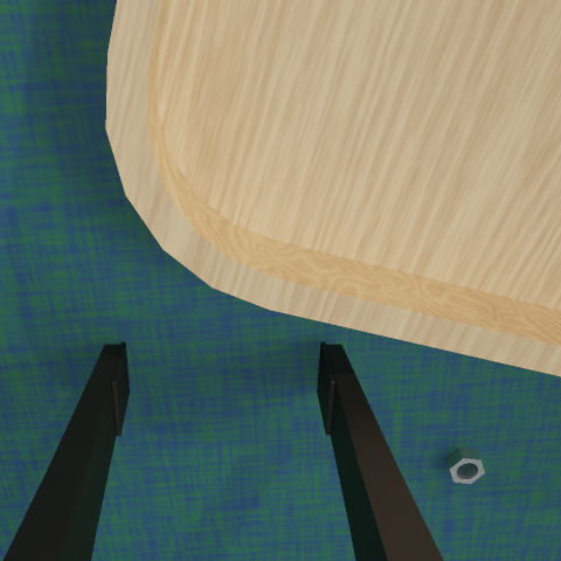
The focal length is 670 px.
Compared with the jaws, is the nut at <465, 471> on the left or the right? right
